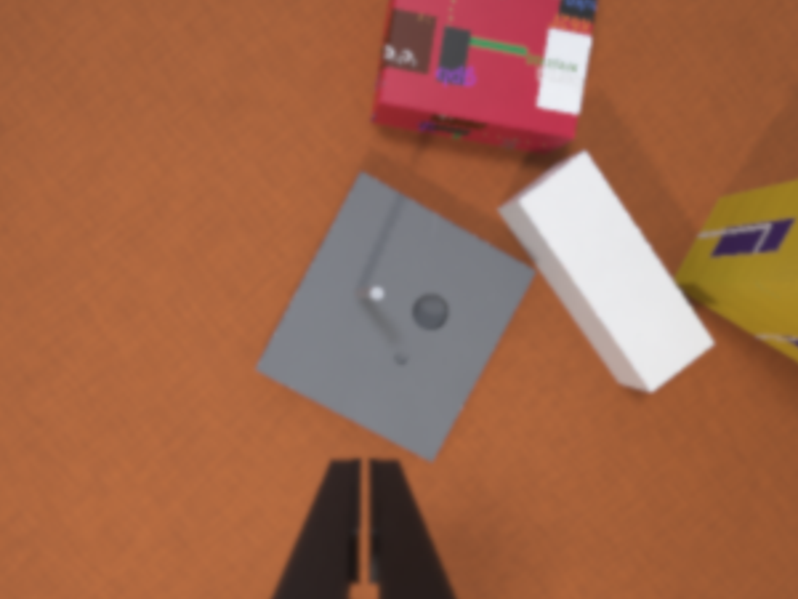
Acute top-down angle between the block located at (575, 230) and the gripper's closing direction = 53 degrees
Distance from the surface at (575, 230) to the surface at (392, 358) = 8.9 cm
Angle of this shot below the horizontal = 82 degrees
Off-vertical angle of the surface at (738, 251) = 0 degrees
